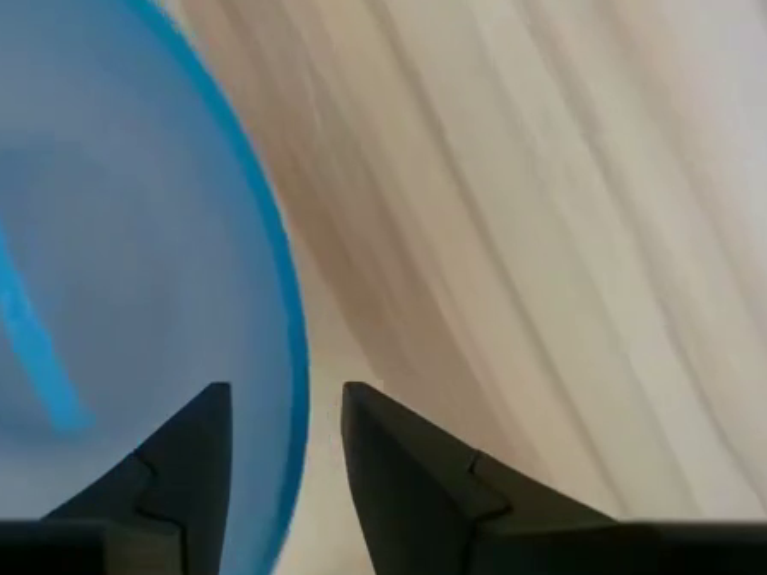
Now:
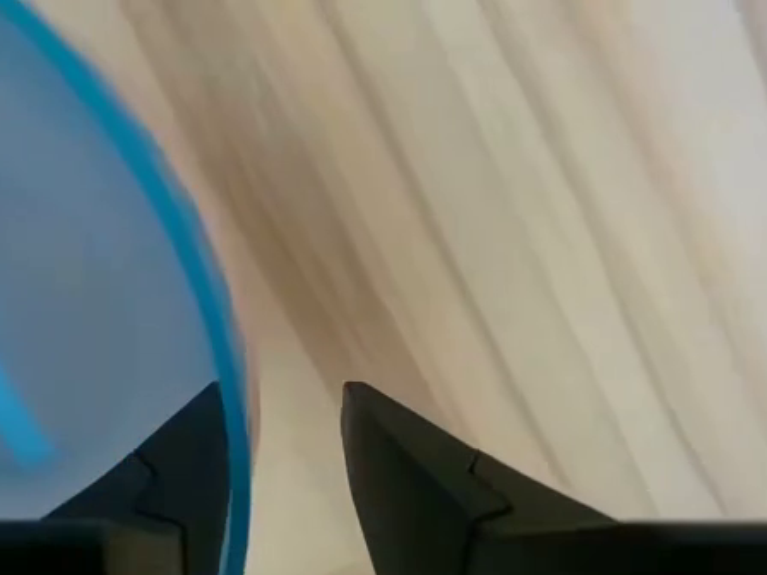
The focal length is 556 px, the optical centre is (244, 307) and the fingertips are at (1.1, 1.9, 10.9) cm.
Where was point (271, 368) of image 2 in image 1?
[321, 356]
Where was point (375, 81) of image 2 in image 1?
[423, 78]
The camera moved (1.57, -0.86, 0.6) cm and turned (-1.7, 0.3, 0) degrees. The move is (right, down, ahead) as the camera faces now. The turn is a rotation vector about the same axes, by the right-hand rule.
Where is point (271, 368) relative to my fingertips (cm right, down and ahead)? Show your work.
Same point in image 1: (321, 356)
Lens distortion: small
With the camera's turn undone = (321, 356) rotated by (1.7, -0.3, 0) degrees = (318, 339)
Parallax in x = 318 - 271 = 47 px
Pixels from centre = 318 - 244 = 74 px
Depth = (focal length * move right - pixels from centre * move ahead) / parallax = (556 * 1.57 - 74 * 0.6) / 47 = (872.92 - 44.4) / 47 = 828.52 / 47 = 17.6 cm
Right of the camera = (x - centre x) * depth / focal length = (271 - 244) * 17.6 / 556 = 0.9 cm
Down from the camera = (y - centre y) * depth / focal length = (368 - 307) * 17.6 / 556 = 1.9 cm
Offset = (right, down, depth) - fingertips = (0.9, 1.9, 17.6) - (1.1, 1.9, 10.9) = (-0.2, 0.0, 6.7) cm
Between the fingers? no
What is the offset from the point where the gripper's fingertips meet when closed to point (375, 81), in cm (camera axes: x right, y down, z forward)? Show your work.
Same point in image 1: (423, 78)
Lens distortion: small
With the camera's turn undone = (423, 78) rotated by (1.7, -0.3, 0) degrees = (422, 59)
Parallax in x = 422 - 375 = 47 px
Pixels from centre = 422 - 244 = 178 px
Depth = (focal length * move right - pixels from centre * move ahead) / parallax = (556 * 1.57 - 178 * 0.6) / 47 = (872.92 - 106.8) / 47 = 766.12 / 47 = 16.3 cm
Right of the camera = (x - centre x) * depth / focal length = (375 - 244) * 16.3 / 556 = 3.8 cm
Down from the camera = (y - centre y) * depth / focal length = (81 - 307) * 16.3 / 556 = -6.6 cm
Offset = (right, down, depth) - fingertips = (3.8, -6.6, 16.3) - (1.1, 1.9, 10.9) = (2.7, -8.5, 5.4) cm
Between the fingers? no
